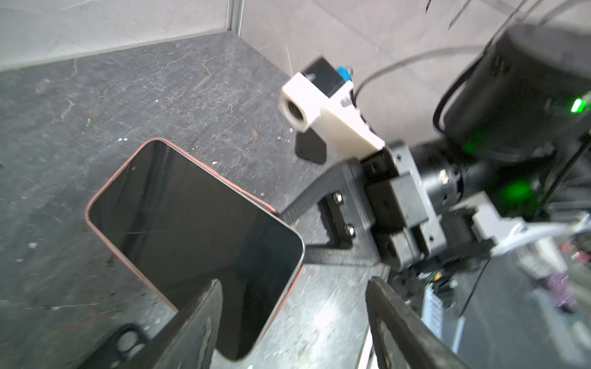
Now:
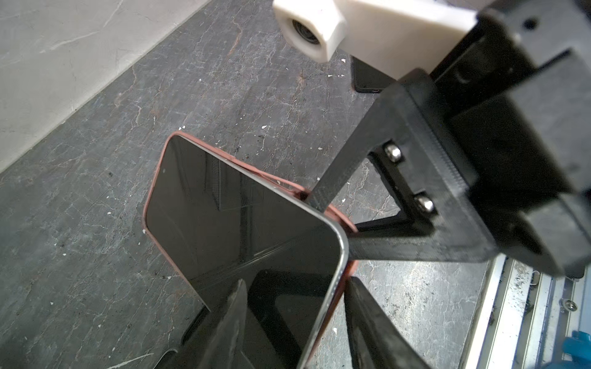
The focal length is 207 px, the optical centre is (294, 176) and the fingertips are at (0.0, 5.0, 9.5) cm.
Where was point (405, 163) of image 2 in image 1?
[343, 205]
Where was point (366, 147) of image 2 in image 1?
[324, 191]
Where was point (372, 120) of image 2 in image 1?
[330, 177]
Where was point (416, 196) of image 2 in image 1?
[346, 225]
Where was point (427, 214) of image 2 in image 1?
[350, 237]
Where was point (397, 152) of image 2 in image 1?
[340, 198]
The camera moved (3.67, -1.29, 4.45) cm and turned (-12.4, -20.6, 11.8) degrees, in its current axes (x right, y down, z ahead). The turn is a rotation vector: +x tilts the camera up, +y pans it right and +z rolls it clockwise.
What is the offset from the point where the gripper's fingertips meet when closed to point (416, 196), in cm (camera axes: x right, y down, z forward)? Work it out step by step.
Match in image 1: (346, 225)
Lens distortion: small, but non-square pixels can throw off triangulation
Depth ~ 7.8 cm
Right of the camera = (x - centre x) * depth / focal length = (416 - 294) * 7.8 / 207 = 4.6 cm
Down from the camera = (y - centre y) * depth / focal length = (196 - 176) * 7.8 / 207 = 0.8 cm
From the fingertips = (right, down, depth) - fingertips = (4.6, 0.8, 7.8) - (0.0, 5.0, 9.5) = (4.6, -4.2, -1.7) cm
If I closed now, would that point be between the fingertips? no
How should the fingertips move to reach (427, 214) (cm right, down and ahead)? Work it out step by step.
Match in image 1: (350, 237)
Lens distortion: small, but non-square pixels can throw off triangulation
Depth ~ 7.7 cm
Right of the camera = (x - centre x) * depth / focal length = (427 - 294) * 7.7 / 207 = 4.9 cm
Down from the camera = (y - centre y) * depth / focal length = (214 - 176) * 7.7 / 207 = 1.4 cm
From the fingertips = (right, down, depth) - fingertips = (4.9, 1.4, 7.7) - (0.0, 5.0, 9.5) = (4.9, -3.6, -1.8) cm
If I closed now, would that point be between the fingertips? no
